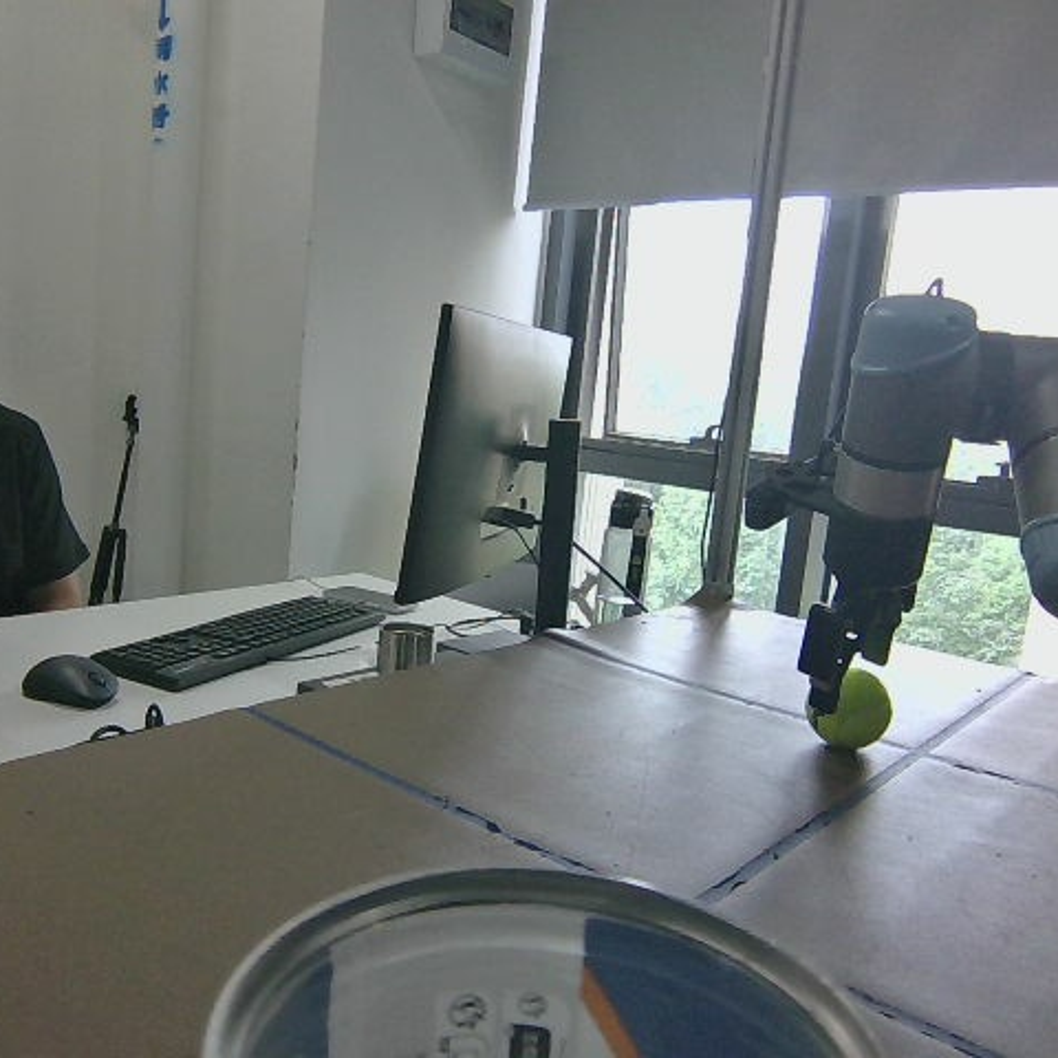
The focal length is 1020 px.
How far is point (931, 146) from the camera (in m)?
2.190
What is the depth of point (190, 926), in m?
0.510
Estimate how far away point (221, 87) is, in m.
2.569
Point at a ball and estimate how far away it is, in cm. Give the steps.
Location: (862, 715)
Endpoints: (822, 739), (883, 685)
Size in the image = √((883 - 822)² + (739 - 685)²) = 81 px
Actual size ≈ 6.6 cm
Distance = focal length × actual size / size in the image = 1020 × 6.6 / 81 = 83.1 cm
